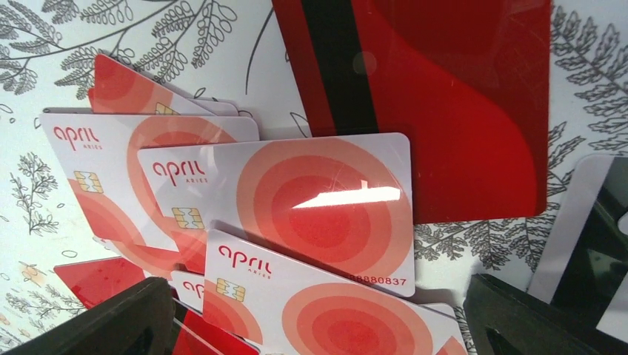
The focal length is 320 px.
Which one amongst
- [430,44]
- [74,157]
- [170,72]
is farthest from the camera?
[74,157]

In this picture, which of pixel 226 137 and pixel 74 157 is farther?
pixel 74 157

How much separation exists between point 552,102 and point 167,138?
10.1 cm

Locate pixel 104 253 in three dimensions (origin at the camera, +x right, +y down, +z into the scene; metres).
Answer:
(-0.096, 0.033, 0.143)

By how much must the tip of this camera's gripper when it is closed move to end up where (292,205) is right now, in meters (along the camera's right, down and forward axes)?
(-0.009, -0.026, 0.001)

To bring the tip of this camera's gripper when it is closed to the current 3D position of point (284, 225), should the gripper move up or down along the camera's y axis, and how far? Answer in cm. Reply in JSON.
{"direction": "up", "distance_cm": 2.0}

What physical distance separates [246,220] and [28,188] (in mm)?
108

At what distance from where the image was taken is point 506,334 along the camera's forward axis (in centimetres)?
7.7

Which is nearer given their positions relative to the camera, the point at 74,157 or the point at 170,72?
the point at 170,72

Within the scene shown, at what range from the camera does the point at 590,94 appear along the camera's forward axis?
6.4 centimetres

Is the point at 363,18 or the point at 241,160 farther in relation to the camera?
the point at 241,160

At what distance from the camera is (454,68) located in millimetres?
68

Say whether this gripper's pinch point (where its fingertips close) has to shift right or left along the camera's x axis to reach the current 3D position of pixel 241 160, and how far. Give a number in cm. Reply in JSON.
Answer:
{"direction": "left", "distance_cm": 2.4}

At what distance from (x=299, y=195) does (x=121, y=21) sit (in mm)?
68

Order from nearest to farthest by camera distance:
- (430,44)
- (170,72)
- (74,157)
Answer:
(430,44) < (170,72) < (74,157)

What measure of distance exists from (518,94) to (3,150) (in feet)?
0.595

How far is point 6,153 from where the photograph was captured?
129 mm

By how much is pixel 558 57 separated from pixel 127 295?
0.362 feet

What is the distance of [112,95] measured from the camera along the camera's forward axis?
98 mm

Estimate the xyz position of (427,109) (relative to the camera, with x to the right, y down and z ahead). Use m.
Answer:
(0.026, -0.017, 0.074)

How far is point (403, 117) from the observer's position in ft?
0.251

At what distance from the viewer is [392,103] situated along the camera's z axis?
0.248 feet

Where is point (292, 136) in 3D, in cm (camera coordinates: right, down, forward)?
(-0.6, -1.2, 8.8)

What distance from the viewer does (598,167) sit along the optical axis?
70mm

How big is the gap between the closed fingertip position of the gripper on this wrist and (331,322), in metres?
0.027

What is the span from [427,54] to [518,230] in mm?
51

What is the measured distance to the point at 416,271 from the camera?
9.8 cm
